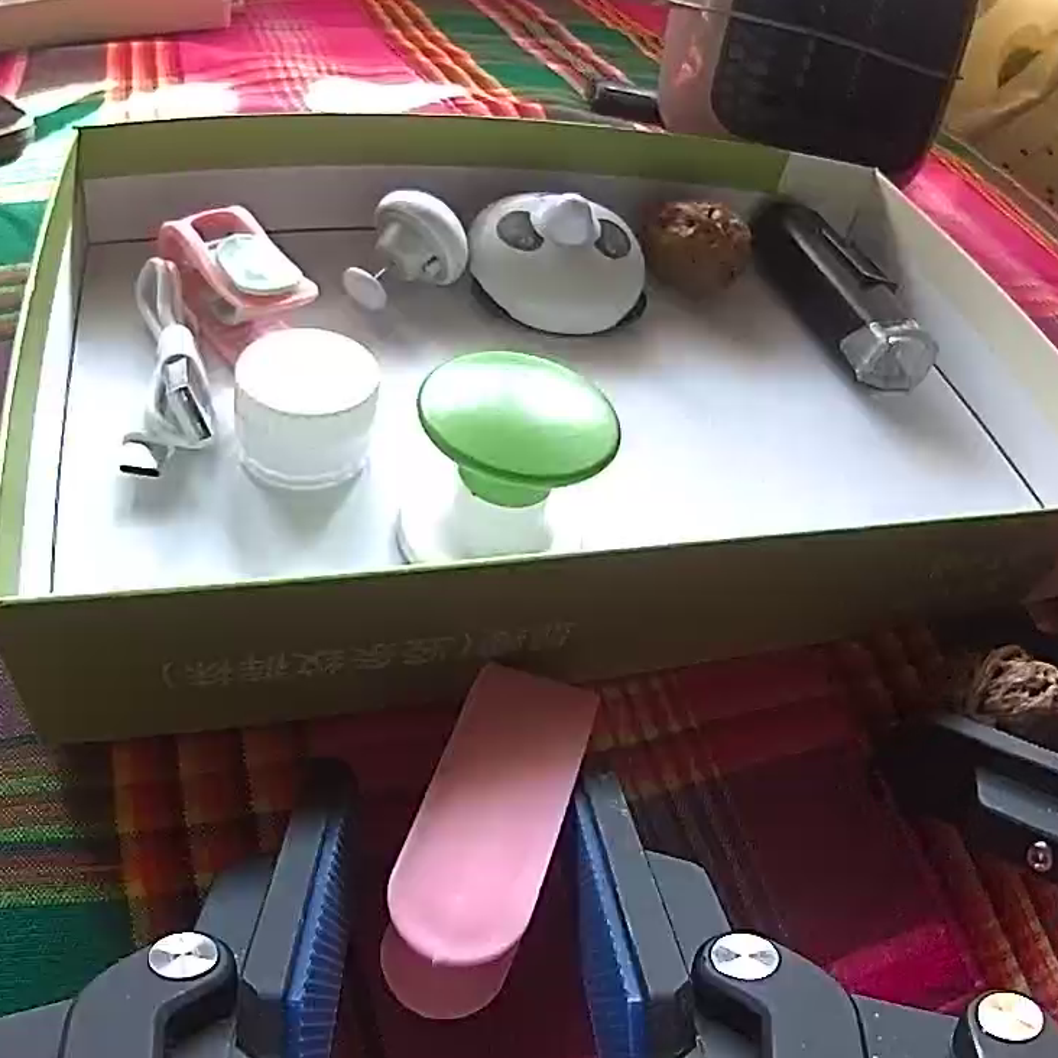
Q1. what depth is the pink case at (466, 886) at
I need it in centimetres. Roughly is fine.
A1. Roughly 10 centimetres.

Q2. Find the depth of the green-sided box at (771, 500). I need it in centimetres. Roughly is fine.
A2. Maybe 19 centimetres.

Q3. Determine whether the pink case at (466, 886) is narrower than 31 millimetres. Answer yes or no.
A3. Yes.

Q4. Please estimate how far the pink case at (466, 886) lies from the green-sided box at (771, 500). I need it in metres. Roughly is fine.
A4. My estimate is 0.12 metres.

